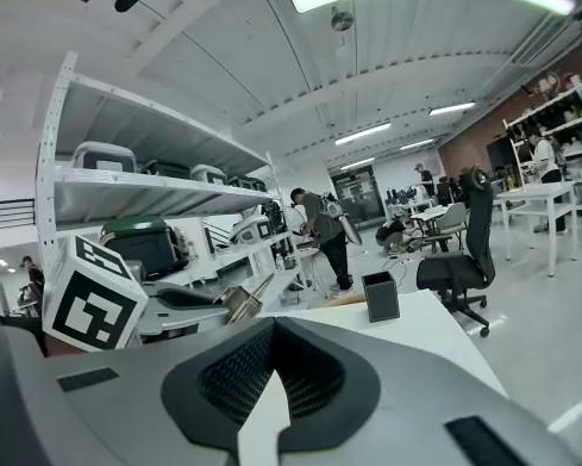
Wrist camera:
> Let me know the depth of point <407, 246>. [metres] Answer in JSON.
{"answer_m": 3.00}
> Which one is more in the foreground, point <415, 331> or point <326, 186>? Answer in JSON.
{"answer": "point <415, 331>"}
> Using depth, how far is point <326, 186> from point <177, 204>? [metres] Answer in JSON.
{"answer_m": 3.97}
> what depth is point <432, 150> at
[metres] Answer in JSON.
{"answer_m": 4.03}
